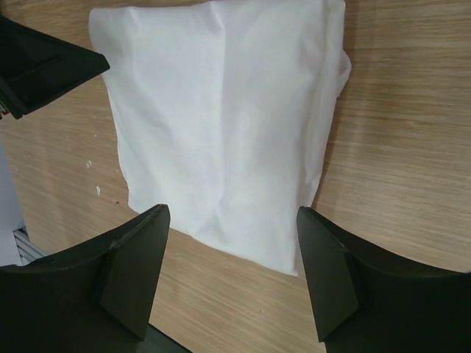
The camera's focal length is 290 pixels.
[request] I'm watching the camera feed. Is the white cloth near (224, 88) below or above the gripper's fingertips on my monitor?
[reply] above
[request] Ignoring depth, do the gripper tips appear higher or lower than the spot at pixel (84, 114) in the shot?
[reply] lower
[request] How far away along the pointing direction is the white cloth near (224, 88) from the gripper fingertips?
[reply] ~4.9 in
